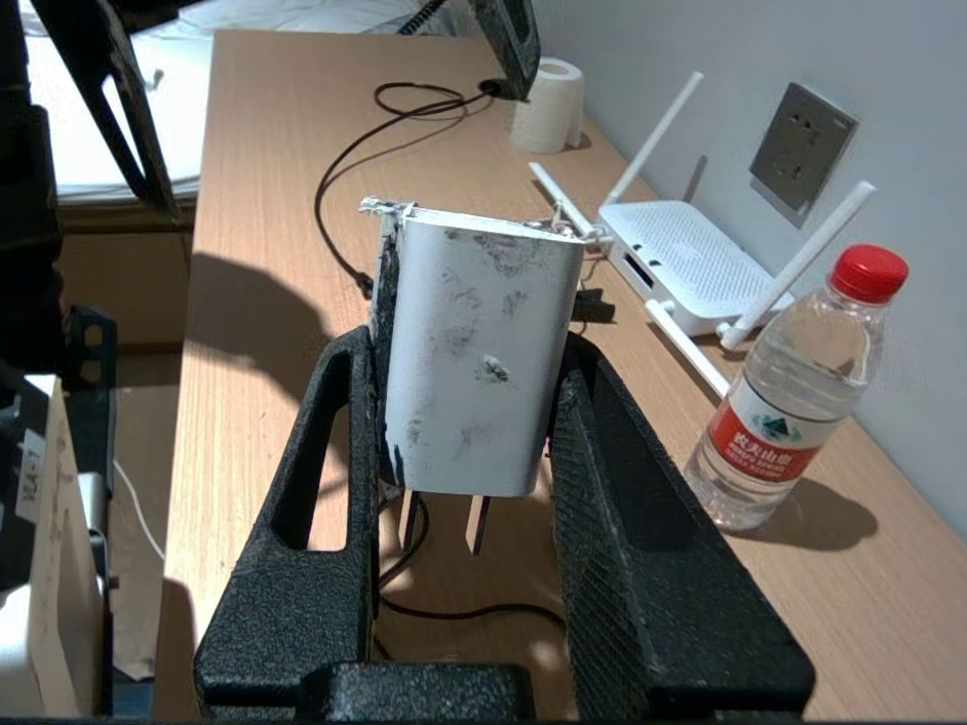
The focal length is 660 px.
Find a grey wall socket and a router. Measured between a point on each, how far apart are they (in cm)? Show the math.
Grey wall socket: at (803, 148), depth ≈ 64.4 cm
Router: at (680, 256), depth ≈ 67.7 cm
Gap across the image ≈ 15.0 cm
Depth gap = 67.7 − 64.4 = 3.3 cm
Distance = √(gap across the image² + depth gap²) = √(15.0² + 3.3²) = 15.4 cm
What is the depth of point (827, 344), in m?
0.373
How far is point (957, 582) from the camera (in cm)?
42.4
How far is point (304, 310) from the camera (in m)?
0.614
